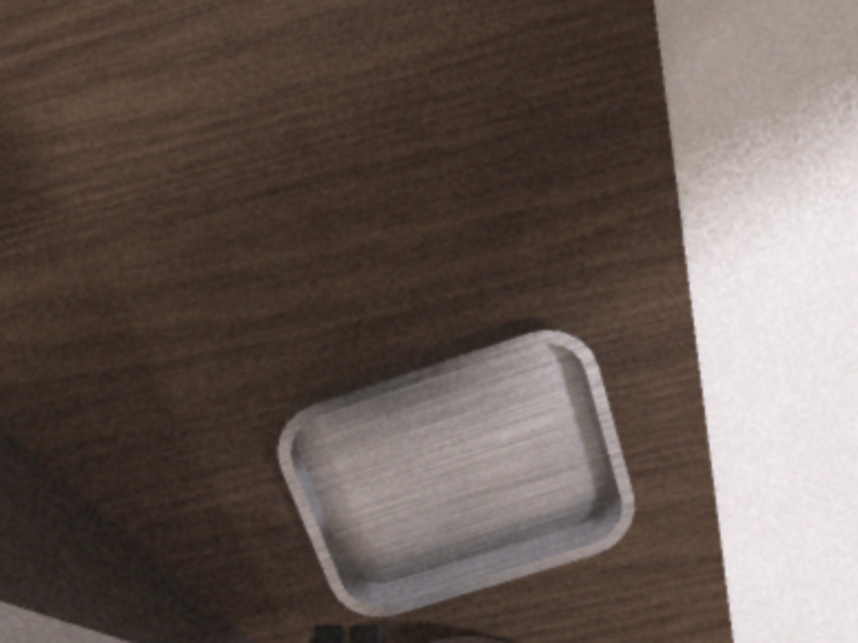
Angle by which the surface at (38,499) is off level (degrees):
90°
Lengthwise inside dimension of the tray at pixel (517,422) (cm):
8.1 cm
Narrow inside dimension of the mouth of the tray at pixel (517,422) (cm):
6.1 cm
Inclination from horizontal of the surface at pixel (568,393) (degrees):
1°
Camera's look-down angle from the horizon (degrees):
76°
